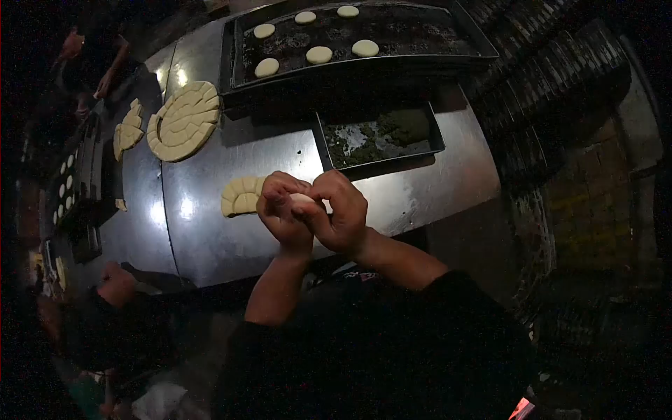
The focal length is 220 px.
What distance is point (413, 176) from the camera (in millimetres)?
656

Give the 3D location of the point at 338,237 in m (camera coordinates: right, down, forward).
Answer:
(-0.005, 0.034, 0.255)

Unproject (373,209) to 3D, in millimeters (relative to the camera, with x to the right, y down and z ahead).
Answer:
(90, 2, 627)

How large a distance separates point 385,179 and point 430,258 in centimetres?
33.2

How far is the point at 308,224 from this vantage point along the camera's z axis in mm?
246

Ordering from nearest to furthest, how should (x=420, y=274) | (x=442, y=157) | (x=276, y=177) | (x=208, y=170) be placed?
(x=276, y=177) < (x=420, y=274) < (x=208, y=170) < (x=442, y=157)

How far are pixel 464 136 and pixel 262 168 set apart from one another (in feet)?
2.360

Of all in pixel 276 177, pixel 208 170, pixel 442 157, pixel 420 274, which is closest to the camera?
pixel 276 177

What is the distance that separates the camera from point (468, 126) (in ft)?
2.276

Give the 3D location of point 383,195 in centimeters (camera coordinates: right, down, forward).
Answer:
(12.2, -4.1, 63.7)

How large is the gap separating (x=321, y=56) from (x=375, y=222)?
1.622ft

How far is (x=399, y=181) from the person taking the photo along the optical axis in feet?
2.139

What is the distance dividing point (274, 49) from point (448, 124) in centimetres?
64.6

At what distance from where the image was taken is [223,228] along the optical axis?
572 millimetres

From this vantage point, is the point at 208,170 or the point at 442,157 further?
the point at 442,157

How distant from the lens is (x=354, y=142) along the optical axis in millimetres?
642

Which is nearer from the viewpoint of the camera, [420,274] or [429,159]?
[420,274]

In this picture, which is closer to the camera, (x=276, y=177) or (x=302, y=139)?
(x=276, y=177)

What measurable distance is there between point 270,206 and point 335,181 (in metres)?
0.078

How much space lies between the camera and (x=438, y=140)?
2.035 feet

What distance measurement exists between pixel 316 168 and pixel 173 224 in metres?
0.530

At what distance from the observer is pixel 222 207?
0.569m

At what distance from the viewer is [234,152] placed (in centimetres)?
59.2
